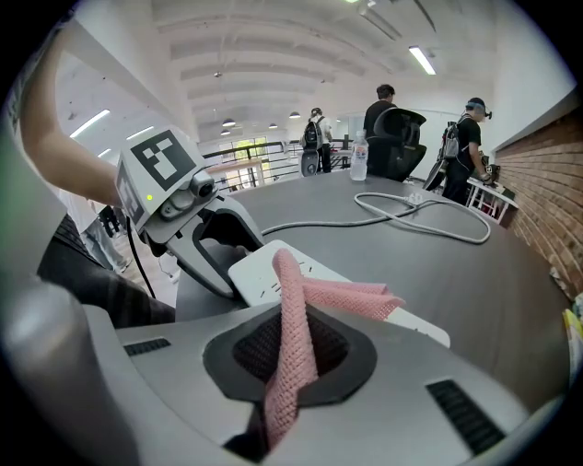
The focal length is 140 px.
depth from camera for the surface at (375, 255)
19.2 centimetres.
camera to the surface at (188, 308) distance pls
14.4 centimetres.
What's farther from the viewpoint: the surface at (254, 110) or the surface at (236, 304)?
The surface at (254, 110).
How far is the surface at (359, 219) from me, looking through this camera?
28.0 centimetres.
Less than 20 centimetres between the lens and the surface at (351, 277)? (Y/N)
Y.
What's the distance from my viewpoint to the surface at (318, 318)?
7.3 centimetres.
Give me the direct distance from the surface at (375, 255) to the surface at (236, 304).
20.5 centimetres.
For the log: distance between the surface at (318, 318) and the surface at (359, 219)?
25.8 centimetres.
